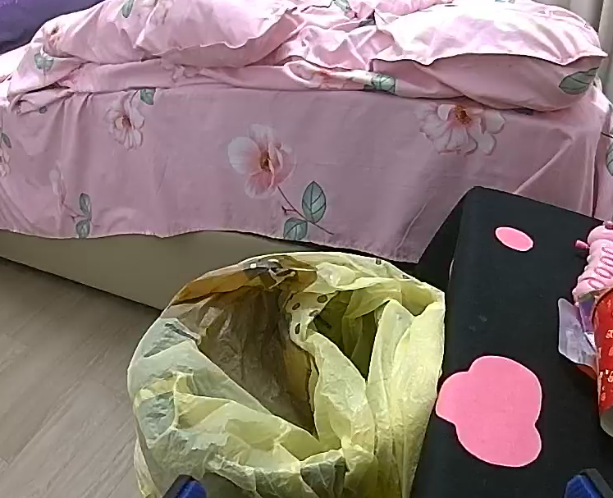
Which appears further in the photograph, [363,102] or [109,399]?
[109,399]

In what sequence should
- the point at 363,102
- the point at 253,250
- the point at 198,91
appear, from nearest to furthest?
1. the point at 363,102
2. the point at 198,91
3. the point at 253,250

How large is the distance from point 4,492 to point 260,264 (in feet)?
2.702

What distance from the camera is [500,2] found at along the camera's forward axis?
58.85 inches

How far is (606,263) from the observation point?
381 millimetres

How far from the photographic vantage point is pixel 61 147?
1025mm

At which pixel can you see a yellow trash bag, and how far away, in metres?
(291,402), 0.377 metres

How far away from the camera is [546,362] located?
307mm

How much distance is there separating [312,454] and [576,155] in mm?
520

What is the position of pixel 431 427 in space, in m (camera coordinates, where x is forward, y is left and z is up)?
(0.263, -0.069, -0.099)

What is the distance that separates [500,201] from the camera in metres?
0.527

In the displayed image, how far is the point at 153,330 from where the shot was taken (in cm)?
37.6

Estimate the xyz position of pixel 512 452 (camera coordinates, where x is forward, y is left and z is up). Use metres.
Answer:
(0.241, -0.111, -0.109)

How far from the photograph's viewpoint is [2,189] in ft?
3.995

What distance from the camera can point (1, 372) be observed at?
1079 millimetres

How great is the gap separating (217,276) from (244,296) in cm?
2.8

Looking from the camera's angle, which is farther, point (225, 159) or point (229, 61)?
point (225, 159)

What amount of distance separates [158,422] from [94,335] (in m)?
0.979
